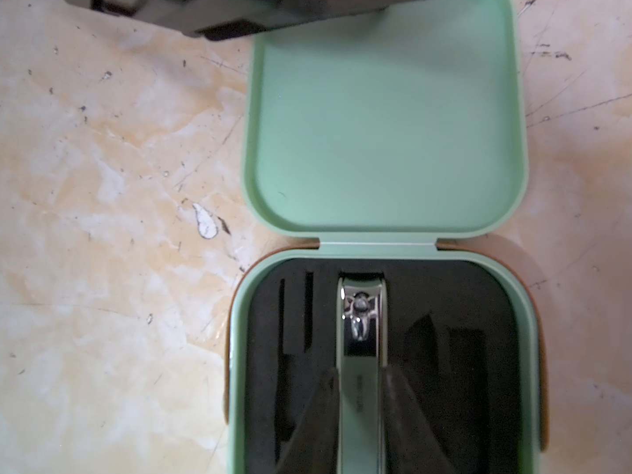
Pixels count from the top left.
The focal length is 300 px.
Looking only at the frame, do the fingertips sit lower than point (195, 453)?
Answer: No
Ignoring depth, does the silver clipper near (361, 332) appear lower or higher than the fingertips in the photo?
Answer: Higher
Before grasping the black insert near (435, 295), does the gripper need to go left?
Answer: No
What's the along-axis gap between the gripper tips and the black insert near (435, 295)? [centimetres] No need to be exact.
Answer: 3 cm
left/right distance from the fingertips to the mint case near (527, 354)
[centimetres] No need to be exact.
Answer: Right 6 cm
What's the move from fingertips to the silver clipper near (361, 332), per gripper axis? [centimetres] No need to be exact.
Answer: Right 0 cm / up 1 cm / forward 2 cm
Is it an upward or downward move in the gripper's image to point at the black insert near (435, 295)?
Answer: Up
